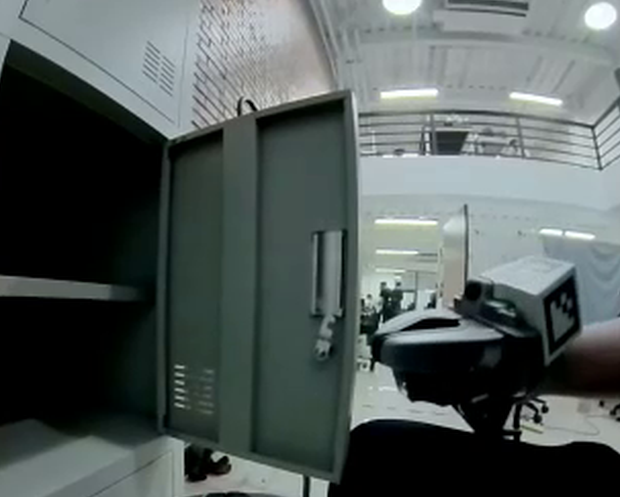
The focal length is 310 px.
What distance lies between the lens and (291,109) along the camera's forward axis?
1.303 ft

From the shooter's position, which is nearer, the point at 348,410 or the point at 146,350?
the point at 348,410

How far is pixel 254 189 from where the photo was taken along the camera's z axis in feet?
1.28

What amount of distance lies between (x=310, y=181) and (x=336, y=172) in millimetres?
32

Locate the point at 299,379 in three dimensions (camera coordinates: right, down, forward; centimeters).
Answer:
(-0.8, 14.7, 33.2)

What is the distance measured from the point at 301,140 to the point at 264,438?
371 millimetres

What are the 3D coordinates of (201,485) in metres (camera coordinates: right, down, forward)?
(-0.481, 1.096, 1.088)

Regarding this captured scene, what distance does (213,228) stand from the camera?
403 mm

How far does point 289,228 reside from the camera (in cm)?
37.3

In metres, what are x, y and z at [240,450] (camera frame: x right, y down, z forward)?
(-0.081, 0.252, 0.324)

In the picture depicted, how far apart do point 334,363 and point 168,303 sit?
0.813ft

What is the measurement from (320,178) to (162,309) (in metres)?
0.27

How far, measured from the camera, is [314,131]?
389 mm

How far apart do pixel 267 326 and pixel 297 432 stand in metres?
0.13

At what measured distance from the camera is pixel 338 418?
305 millimetres

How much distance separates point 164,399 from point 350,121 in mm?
438

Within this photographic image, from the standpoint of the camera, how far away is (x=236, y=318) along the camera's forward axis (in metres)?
0.36

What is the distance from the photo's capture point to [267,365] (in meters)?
0.35

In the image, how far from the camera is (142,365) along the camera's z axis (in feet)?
1.39
